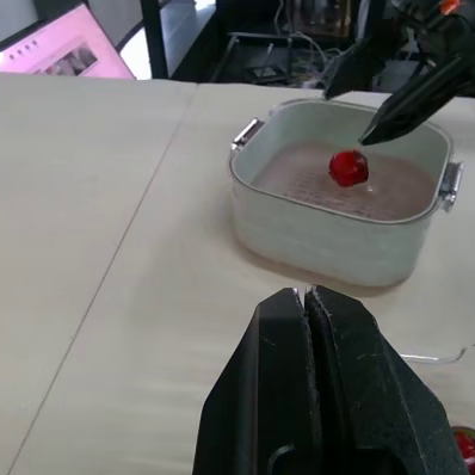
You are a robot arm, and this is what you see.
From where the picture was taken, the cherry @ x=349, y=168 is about 0.368 m away.
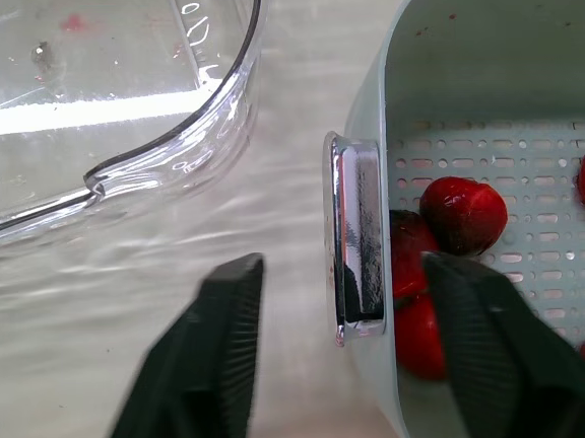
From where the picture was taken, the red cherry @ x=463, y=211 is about 0.144 m away.
